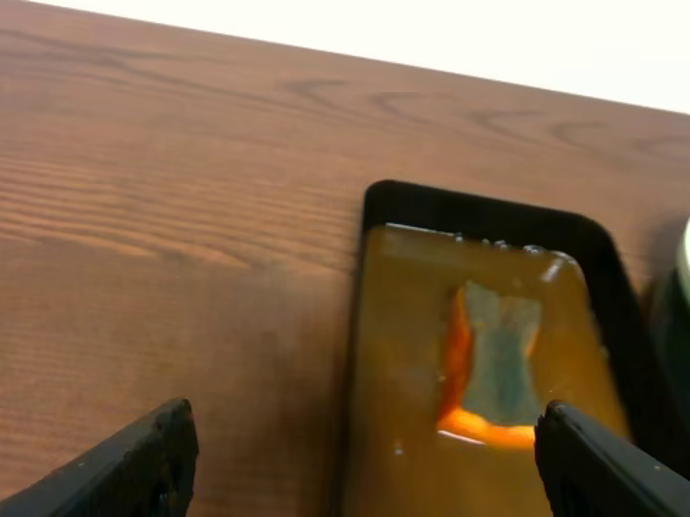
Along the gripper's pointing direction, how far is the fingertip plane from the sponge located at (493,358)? 16.1cm
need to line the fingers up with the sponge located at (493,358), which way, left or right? right
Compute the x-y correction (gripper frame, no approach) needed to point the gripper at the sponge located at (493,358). right by 7.8cm / down by 10.9cm
